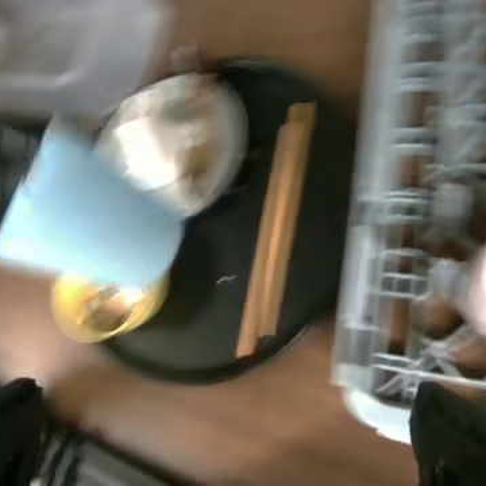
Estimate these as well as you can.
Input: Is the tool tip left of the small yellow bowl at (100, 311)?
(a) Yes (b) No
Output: b
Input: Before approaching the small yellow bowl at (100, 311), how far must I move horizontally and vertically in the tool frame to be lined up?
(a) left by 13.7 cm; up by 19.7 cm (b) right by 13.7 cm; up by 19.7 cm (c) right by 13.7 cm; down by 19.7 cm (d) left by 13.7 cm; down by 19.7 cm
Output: d
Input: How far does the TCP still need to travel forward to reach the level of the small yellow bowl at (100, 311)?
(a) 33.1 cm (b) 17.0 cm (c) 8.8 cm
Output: a
